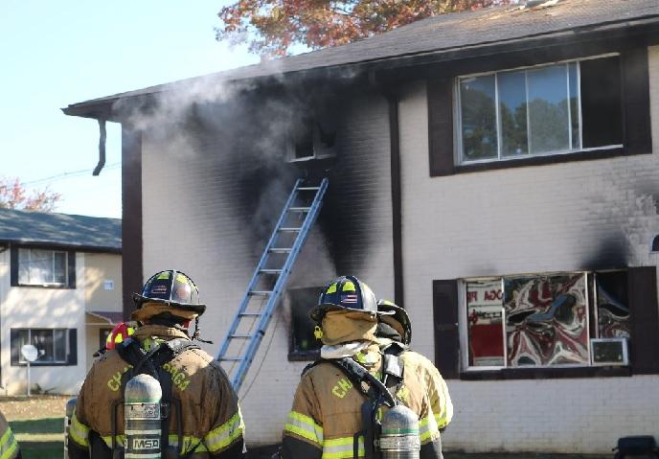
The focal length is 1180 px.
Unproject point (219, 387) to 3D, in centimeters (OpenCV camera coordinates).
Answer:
(-57, 82, 610)

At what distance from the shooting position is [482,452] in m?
15.2

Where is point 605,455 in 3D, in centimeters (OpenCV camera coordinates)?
(334, 273, 1426)

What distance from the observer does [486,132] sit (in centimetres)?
1557

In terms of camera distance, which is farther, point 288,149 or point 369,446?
point 288,149

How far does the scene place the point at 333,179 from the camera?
1664cm

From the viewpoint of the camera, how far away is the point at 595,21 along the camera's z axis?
48.2 ft

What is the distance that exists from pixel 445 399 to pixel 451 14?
52.7 ft

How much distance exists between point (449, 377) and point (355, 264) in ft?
6.82

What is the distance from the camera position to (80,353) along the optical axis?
116ft

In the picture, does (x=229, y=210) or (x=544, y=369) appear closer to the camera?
(x=544, y=369)

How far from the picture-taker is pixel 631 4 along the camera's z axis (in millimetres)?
15844

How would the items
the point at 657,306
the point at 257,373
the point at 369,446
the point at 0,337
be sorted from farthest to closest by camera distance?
the point at 0,337 > the point at 257,373 > the point at 657,306 > the point at 369,446

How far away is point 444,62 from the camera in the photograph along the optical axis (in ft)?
50.9

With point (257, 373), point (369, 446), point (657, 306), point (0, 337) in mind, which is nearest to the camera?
point (369, 446)

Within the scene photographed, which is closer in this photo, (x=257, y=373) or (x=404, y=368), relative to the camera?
(x=404, y=368)

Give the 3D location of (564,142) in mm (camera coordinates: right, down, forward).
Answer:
(2993, -1109, 15031)

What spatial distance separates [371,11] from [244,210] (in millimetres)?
15274

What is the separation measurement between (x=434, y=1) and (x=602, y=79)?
55.0ft

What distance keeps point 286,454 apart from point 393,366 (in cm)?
64

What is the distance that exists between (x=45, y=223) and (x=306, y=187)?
22.5 m

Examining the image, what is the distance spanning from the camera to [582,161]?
48.4 feet

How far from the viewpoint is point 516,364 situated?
598 inches
